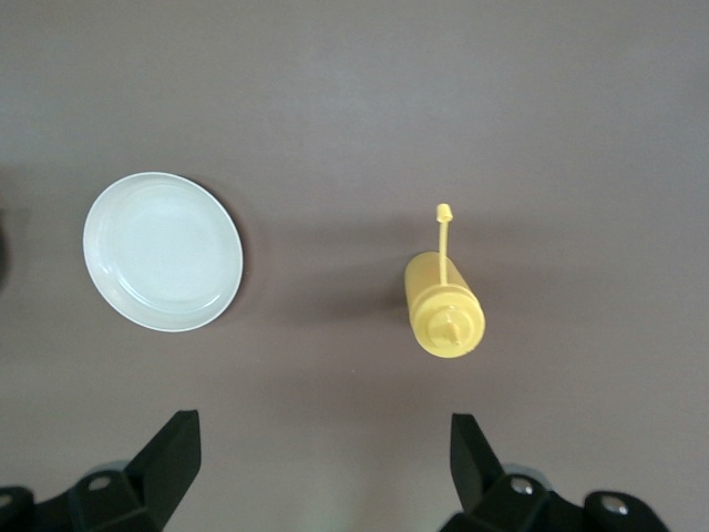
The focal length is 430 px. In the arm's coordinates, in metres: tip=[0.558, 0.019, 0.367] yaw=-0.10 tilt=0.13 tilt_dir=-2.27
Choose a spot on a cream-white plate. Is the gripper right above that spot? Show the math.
Cream-white plate: pixel (162, 249)
Going straight down, the gripper lands at: (366, 250)
Gap right in the image ≈ -0.257 m
Gap up in the image ≈ 0.002 m
Image right, in the arm's axes = (cos(yaw), sin(yaw)) = (cos(-0.10), sin(-0.10)) = (0.995, -0.100)
Image up, in the arm's axes = (-sin(yaw), cos(yaw)) = (0.100, 0.995)
Move = gap right · image right + gap up · image up = -0.257 · (0.995, -0.100) + 0.002 · (0.100, 0.995) = (-0.256, 0.028) m
Goal = tip + move = (0.558, 0.019) + (-0.256, 0.028) = (0.302, 0.047) m
Distance to move = √((-0.256)² + 0.028²) = 0.258 m
Lined up (within 0.02 m)? 0.258 ≥ 0.02, so no
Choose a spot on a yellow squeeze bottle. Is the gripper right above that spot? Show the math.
Yellow squeeze bottle: pixel (445, 310)
Going straight down, the gripper lands at: (366, 250)
Gap right in the image ≈ 0.074 m
Gap up in the image ≈ -0.022 m
Image right, in the arm's axes = (cos(yaw), sin(yaw)) = (cos(-0.10), sin(-0.10)) = (0.995, -0.100)
Image up, in the arm's axes = (-sin(yaw), cos(yaw)) = (0.100, 0.995)
Move = gap right · image right + gap up · image up = 0.074 · (0.995, -0.100) + (-0.022) · (0.100, 0.995) = (0.071, -0.029) m
Goal = tip + move = (0.558, 0.019) + (0.071, -0.029) = (0.629, -0.010) m
Distance to move = √(0.071² + (-0.029)²) = 0.077 m
Lined up (within 0.02 m)? 0.077 ≥ 0.02, so no
